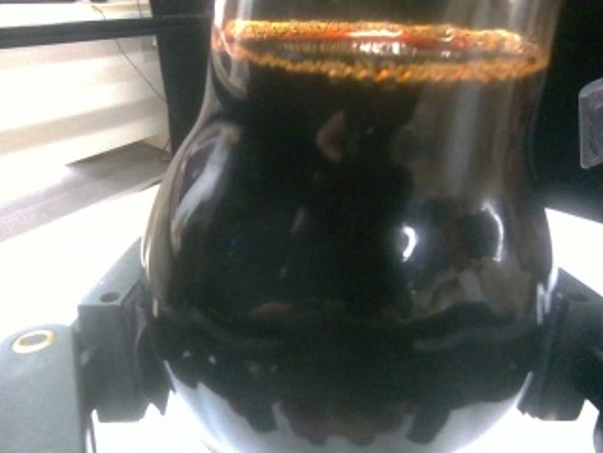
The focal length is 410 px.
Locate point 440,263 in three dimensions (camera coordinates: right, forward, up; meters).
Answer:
(0.020, 0.061, -0.005)

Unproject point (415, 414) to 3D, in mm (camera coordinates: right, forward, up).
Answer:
(18, 65, -30)

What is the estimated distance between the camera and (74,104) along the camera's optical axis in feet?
4.454

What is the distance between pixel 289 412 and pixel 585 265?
0.374m

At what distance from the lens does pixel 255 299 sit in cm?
6.1

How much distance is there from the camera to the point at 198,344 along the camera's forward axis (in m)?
0.066

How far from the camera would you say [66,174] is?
5.610 feet

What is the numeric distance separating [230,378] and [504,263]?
0.047 meters

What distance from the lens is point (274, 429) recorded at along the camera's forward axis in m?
0.067

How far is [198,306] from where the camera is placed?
65 mm

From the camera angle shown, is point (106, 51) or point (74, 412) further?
point (106, 51)

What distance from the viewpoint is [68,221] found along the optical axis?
380mm

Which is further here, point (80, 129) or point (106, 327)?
point (80, 129)

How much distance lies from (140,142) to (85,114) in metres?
0.559

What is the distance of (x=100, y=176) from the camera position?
68.46 inches

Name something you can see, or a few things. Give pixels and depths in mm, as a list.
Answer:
- white table (4, 284): 300 mm

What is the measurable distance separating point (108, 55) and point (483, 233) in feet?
5.322

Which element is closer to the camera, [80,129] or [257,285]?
[257,285]
